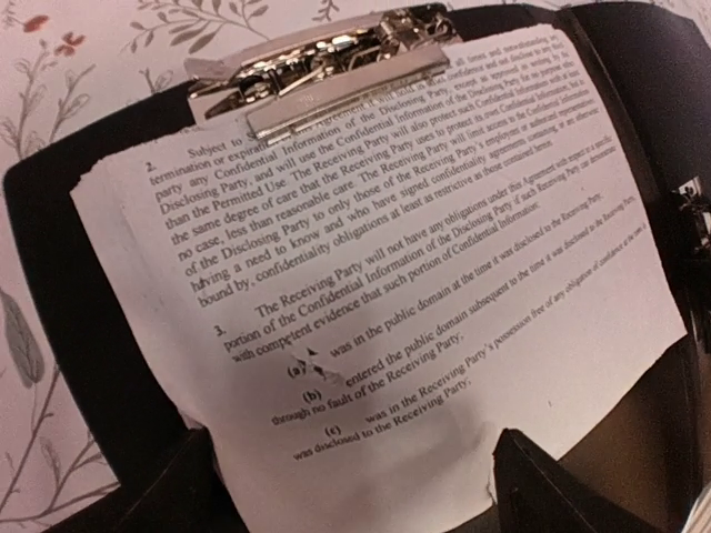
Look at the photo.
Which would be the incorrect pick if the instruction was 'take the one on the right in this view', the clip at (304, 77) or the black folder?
the black folder
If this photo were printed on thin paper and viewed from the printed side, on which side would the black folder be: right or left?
left
